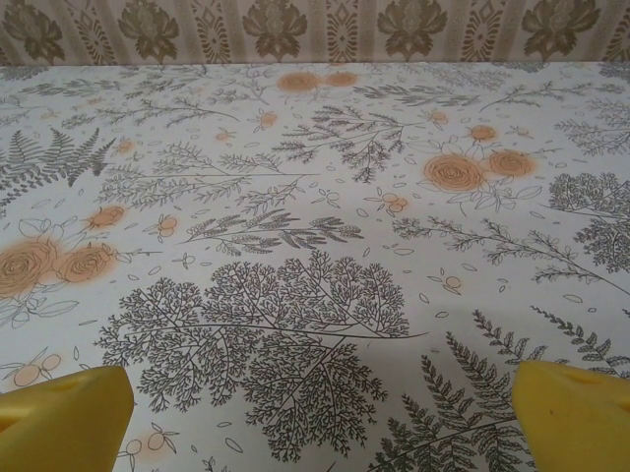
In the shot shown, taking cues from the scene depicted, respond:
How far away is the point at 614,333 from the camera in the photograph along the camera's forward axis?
180mm

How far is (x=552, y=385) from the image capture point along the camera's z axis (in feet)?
0.262

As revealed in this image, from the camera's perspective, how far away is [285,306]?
0.201 metres

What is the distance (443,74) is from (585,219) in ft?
0.649

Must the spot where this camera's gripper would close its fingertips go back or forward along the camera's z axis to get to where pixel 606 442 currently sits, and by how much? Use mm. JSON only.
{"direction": "back", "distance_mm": 27}

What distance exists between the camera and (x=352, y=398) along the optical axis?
0.167 m

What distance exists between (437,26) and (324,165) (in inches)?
9.07

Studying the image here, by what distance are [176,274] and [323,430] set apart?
0.384ft

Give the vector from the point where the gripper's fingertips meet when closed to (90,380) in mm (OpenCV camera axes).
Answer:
(-50, -5, -12)

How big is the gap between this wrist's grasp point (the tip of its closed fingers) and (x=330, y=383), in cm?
8.5

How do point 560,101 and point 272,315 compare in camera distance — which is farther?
point 560,101

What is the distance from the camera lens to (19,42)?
450mm

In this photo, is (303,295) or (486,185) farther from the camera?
(486,185)

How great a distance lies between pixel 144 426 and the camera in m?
0.164

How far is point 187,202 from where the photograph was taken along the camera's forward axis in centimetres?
25.9

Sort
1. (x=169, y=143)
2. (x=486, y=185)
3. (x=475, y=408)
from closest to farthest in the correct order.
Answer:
(x=475, y=408), (x=486, y=185), (x=169, y=143)

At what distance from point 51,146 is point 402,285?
305mm

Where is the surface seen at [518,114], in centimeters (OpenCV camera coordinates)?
(16.2, -9.8, 30.9)

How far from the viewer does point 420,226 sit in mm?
233

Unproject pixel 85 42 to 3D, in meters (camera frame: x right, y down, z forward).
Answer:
(-0.270, -0.224, 0.441)

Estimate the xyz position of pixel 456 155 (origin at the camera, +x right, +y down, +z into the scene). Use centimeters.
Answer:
(10.0, -5.8, 27.7)

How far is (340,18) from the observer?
393 mm

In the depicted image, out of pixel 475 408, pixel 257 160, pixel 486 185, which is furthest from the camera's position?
pixel 257 160

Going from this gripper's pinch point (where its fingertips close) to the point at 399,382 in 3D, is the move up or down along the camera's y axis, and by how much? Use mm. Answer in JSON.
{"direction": "down", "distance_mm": 30}

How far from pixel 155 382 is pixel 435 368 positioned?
0.129m

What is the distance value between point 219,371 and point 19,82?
16.32 inches
